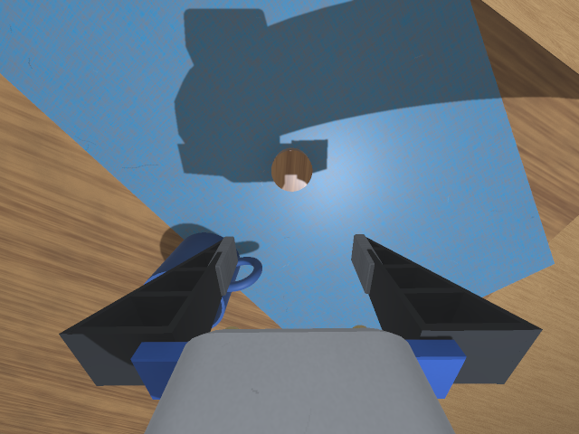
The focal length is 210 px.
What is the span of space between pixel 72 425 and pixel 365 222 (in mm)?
728

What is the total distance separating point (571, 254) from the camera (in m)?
1.09

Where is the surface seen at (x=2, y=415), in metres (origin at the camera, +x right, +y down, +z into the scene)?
(-0.587, 0.406, 0.434)

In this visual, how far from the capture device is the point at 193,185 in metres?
0.24

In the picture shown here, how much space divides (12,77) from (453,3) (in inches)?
16.01

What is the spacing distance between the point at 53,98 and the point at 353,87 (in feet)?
0.96

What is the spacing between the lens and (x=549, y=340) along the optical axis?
4.419 ft

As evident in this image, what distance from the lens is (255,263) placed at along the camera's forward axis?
243mm

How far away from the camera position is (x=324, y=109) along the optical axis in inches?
8.40

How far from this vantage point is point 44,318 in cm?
32.7

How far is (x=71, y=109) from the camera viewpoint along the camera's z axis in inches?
8.37

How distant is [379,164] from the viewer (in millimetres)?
235

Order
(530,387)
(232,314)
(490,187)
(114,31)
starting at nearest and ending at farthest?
(114,31) → (490,187) → (232,314) → (530,387)

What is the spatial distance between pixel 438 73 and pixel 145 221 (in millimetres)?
355

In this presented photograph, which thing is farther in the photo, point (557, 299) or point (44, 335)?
point (557, 299)

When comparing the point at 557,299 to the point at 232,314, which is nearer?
the point at 232,314

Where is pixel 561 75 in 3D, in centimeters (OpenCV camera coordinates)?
(26.0, -13.5, 20.3)
